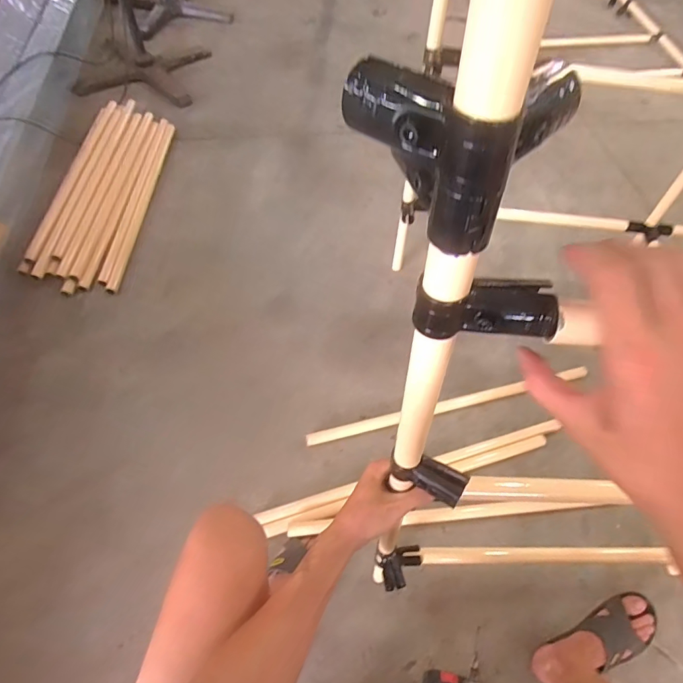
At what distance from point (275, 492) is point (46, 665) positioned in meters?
0.50

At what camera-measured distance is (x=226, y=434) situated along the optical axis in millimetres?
1118

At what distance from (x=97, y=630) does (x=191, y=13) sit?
7.696 feet

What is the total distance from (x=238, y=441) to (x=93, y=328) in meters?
0.47

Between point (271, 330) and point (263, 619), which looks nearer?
point (263, 619)

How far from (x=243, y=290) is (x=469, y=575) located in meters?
0.90

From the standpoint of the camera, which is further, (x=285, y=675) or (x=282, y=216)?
(x=282, y=216)

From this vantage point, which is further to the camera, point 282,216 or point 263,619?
point 282,216

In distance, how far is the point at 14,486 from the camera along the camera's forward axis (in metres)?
0.98

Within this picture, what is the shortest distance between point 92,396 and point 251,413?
1.165ft

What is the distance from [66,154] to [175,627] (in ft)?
4.97

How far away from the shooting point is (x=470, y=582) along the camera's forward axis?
0.87 meters

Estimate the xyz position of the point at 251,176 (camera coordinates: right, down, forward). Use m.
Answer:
(-0.302, -0.561, 1.654)

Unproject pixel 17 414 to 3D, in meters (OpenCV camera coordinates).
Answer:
(-0.696, 0.164, 1.030)

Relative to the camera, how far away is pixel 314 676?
0.79m

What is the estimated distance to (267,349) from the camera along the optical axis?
3.980ft

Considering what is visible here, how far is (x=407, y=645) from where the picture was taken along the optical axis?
825mm

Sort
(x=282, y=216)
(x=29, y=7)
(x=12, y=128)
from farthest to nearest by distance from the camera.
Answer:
(x=29, y=7) > (x=282, y=216) > (x=12, y=128)

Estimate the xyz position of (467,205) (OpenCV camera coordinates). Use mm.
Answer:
(59, -62, 212)

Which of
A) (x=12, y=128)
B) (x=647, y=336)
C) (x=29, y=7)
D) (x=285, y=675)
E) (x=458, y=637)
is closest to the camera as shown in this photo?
(x=647, y=336)

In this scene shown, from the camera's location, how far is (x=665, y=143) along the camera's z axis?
1.80 meters

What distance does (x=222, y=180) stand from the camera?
159.8 cm

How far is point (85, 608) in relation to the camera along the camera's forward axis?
88.1 cm
